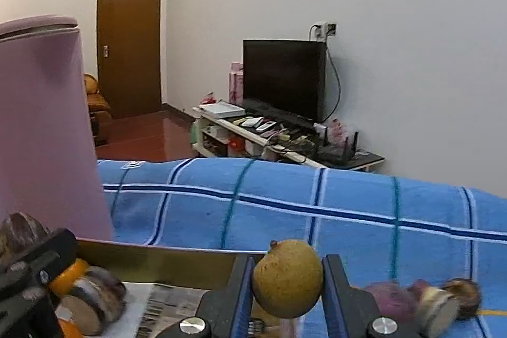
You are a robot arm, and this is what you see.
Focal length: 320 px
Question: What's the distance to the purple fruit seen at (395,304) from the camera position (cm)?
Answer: 18.6 cm

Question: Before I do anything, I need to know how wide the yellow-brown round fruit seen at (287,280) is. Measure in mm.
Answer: 24 mm

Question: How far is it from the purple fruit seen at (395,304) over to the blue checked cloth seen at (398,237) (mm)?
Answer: 106 mm

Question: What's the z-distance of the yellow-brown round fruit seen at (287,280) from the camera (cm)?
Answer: 10.5 cm

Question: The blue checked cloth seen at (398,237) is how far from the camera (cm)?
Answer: 28.3 cm

